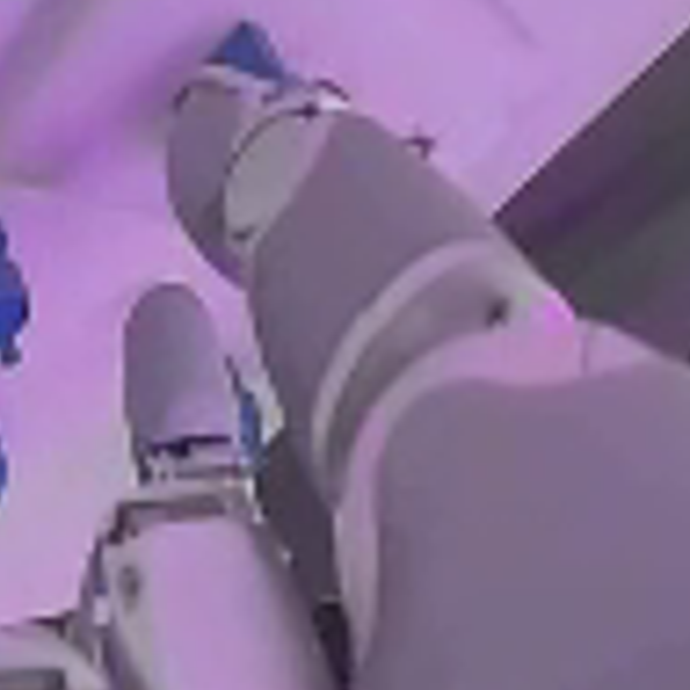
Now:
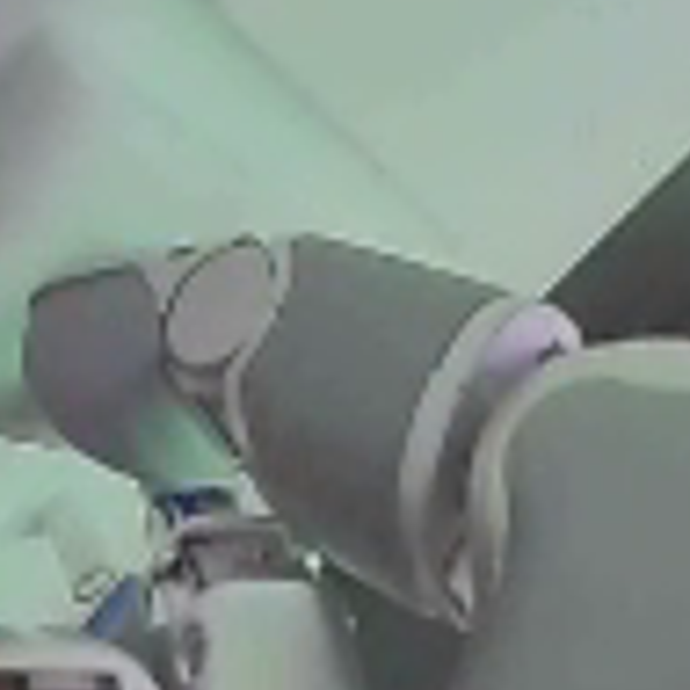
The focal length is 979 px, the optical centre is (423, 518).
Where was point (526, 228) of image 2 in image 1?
[605, 23]
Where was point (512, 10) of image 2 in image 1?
out of view
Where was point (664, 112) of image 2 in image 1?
out of view
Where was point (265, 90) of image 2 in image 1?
out of view
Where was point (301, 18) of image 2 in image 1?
out of view
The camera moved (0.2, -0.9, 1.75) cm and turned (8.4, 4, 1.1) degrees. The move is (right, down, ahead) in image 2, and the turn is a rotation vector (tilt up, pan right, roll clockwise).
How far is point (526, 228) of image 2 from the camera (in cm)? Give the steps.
Same point in image 1: (605, 23)
Lens distortion: too large to triangulate
Estimated depth: about 21.3 cm
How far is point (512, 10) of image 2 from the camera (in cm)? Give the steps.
Same point in image 1: out of view, so can't triangulate
Estimated depth: about 14.9 cm
